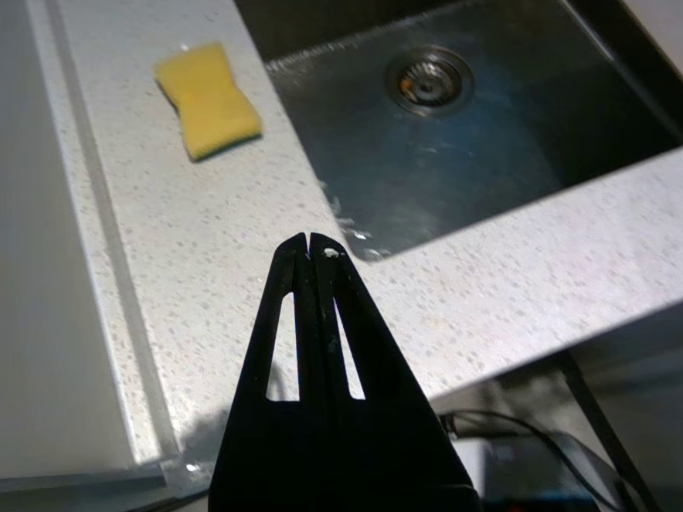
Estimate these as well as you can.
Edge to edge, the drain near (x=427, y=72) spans 117 mm.
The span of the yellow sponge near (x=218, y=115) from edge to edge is 50 mm.
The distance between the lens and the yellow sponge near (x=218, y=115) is 389 mm.
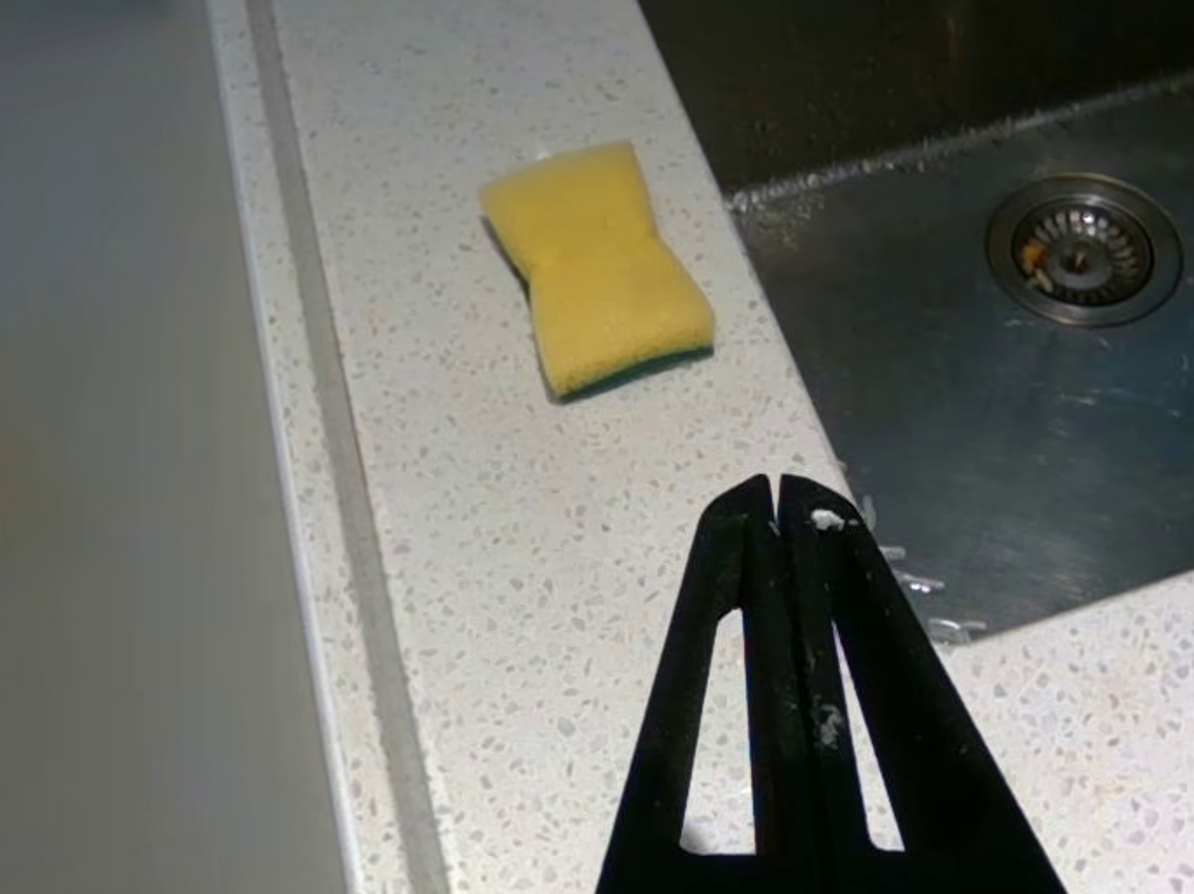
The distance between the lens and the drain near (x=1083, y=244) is 699 mm.
